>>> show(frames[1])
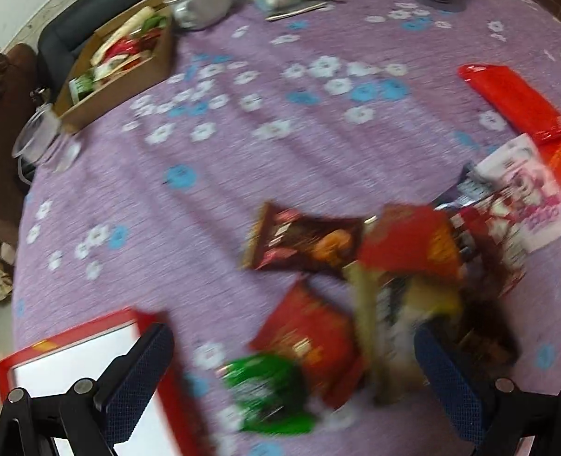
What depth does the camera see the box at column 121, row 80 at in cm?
27.3
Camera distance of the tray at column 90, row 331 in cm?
17.5
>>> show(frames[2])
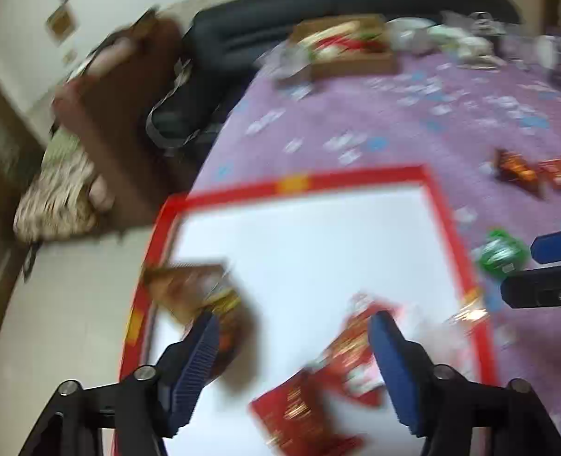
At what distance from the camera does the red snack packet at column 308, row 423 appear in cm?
13.5
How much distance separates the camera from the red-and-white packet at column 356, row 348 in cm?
15.6
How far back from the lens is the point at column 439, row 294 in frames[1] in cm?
10.9
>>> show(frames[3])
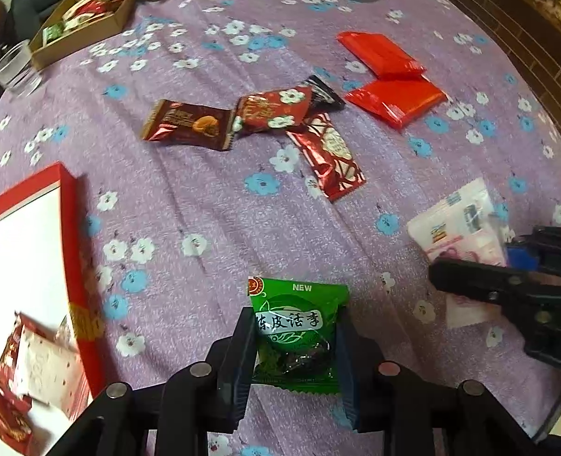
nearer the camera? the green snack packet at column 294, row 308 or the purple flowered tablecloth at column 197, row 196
green snack packet
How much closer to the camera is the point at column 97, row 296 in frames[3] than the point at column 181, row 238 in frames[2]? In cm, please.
10.5
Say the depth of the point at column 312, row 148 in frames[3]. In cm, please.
20.5
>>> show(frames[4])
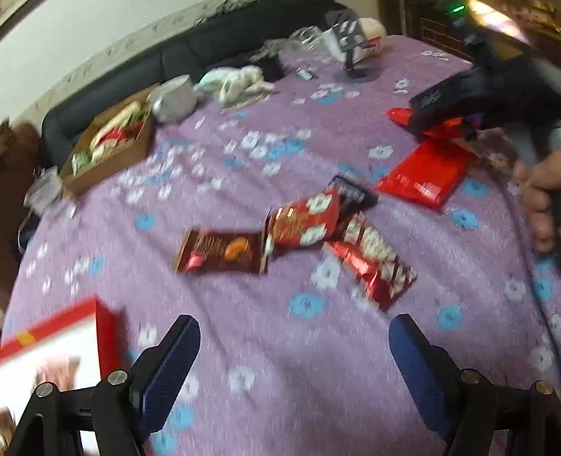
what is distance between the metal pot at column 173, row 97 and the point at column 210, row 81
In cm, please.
9.0
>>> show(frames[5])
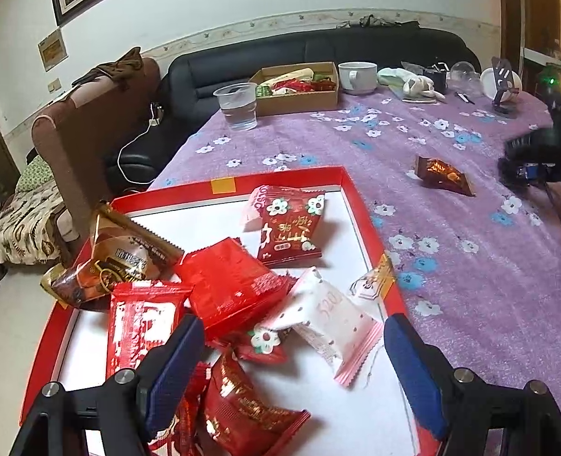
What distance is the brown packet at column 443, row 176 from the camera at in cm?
27.6
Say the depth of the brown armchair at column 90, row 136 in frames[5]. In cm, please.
106.3
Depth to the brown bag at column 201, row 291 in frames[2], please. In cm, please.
19.3
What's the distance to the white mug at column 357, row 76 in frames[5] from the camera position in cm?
51.9
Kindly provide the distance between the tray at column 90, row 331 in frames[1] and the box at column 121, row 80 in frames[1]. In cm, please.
27.8
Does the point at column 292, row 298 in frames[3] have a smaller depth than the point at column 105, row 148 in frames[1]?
yes
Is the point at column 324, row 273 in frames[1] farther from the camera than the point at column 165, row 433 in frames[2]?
yes
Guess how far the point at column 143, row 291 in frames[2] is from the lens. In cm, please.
23.0
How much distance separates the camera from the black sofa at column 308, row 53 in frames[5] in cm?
133.3
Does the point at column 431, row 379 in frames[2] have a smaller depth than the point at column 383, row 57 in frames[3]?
yes
